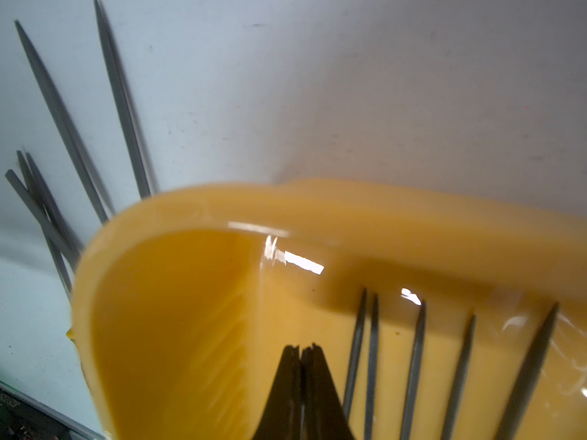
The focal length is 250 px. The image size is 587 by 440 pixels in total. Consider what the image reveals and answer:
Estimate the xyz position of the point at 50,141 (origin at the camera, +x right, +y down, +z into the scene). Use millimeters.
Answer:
(-135, -41, 139)

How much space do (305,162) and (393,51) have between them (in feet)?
0.14

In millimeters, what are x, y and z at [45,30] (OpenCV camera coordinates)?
(-114, -82, 115)

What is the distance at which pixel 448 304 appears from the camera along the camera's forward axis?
0.309 feet

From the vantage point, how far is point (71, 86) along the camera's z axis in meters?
0.12

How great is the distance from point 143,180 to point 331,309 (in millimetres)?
108

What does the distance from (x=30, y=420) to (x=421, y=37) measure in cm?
48.1

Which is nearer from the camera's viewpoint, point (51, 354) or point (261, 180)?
point (261, 180)

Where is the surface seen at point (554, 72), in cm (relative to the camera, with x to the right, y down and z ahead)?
(7.1, -3.8, 6.6)

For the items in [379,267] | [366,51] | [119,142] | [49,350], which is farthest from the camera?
[49,350]

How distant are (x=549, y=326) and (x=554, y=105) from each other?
68mm

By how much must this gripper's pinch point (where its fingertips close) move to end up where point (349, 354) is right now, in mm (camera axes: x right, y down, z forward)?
(25, 9, 22)

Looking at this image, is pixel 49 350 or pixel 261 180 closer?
pixel 261 180

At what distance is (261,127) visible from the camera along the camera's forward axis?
9.7 cm

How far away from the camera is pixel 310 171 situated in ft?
0.32

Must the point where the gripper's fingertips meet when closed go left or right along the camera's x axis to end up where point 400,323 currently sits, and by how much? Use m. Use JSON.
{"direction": "right", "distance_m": 0.043}

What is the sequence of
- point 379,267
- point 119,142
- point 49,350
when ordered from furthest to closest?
point 49,350 > point 119,142 > point 379,267

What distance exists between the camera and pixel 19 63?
0.13 meters

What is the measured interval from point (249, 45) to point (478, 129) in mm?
81

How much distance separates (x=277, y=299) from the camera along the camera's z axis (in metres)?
0.12

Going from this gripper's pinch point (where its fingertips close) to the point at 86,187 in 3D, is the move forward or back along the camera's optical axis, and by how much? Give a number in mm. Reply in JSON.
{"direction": "forward", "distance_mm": 40}

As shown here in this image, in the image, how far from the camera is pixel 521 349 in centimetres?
9.0

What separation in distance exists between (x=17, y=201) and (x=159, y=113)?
14.3 centimetres

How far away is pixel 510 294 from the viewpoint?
0.09 meters

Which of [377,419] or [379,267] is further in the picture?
[377,419]

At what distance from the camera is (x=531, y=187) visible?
76 mm

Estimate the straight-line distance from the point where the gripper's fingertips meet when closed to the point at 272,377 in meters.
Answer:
0.05
